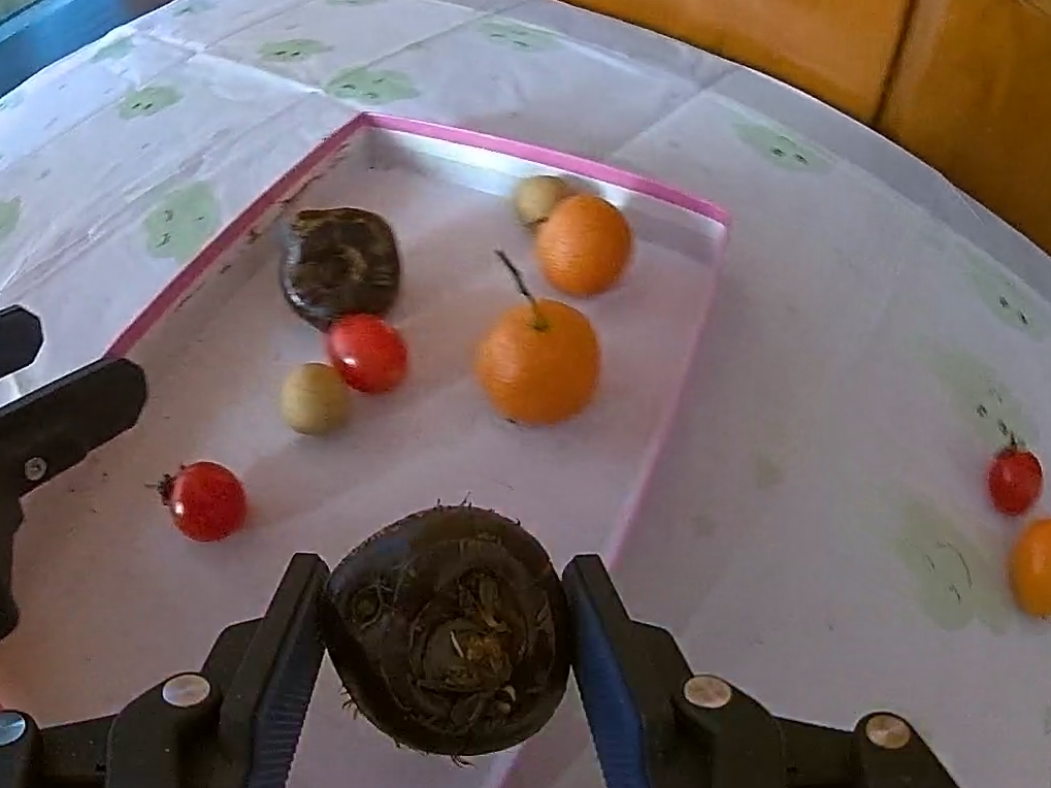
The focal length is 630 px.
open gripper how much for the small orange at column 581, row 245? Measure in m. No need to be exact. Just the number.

0.03

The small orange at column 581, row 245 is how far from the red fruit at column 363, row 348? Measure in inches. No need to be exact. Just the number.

3

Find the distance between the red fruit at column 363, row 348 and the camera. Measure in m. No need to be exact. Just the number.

0.21

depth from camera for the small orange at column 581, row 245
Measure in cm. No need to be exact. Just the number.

23

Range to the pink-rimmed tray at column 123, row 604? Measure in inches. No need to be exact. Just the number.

7

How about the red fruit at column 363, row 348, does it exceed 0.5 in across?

yes

